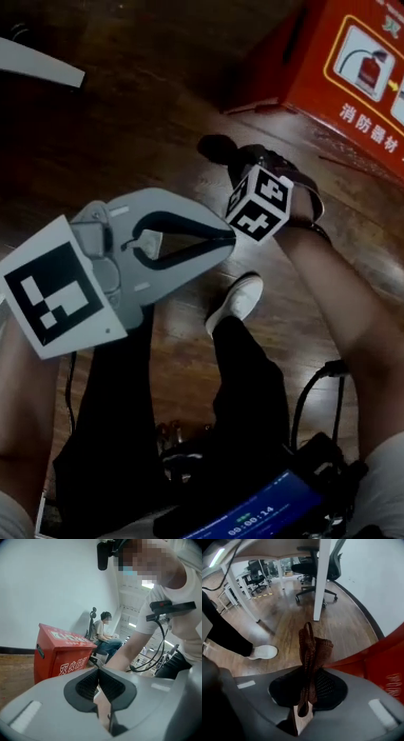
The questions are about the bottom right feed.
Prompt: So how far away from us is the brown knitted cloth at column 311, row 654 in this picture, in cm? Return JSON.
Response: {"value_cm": 9.4}

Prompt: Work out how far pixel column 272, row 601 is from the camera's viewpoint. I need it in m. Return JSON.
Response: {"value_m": 0.769}

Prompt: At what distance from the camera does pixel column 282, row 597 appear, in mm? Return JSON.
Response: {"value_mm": 804}

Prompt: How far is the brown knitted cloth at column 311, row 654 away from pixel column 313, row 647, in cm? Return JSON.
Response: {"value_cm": 1.2}

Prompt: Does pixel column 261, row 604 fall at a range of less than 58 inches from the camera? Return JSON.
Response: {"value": true}

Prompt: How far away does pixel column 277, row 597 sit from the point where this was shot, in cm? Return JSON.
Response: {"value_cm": 82.2}

